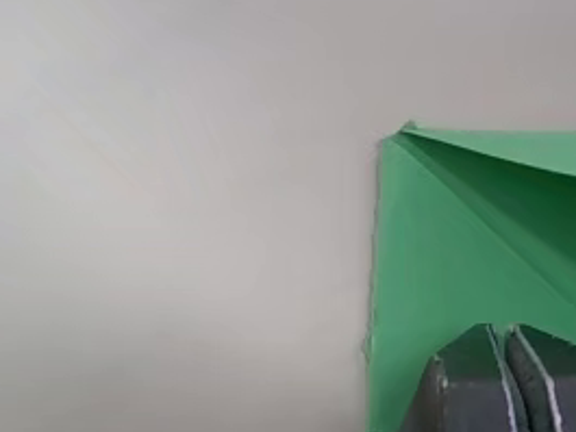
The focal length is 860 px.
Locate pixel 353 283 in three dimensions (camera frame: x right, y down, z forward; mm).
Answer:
(9, 9, 112)

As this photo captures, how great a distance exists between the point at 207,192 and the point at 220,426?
0.036m

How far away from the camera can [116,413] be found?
0.102 metres

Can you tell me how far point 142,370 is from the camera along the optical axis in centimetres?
10.5

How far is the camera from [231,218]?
120 mm

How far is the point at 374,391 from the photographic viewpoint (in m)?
0.102

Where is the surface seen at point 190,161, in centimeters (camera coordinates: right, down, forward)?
(-1.3, -0.7, 12.7)

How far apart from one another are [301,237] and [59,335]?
3.3 centimetres

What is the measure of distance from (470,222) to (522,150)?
0.018m

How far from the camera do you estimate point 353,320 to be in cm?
10.8

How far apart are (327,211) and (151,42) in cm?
4.6

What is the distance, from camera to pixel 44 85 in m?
0.139

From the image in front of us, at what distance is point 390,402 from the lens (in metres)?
0.101

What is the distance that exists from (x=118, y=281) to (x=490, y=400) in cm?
6.0

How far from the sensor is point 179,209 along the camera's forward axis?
0.122 metres

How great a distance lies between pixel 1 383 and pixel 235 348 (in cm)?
2.7

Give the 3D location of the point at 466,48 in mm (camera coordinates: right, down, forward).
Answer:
(30, -28, 144)

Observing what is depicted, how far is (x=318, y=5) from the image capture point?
0.152 metres
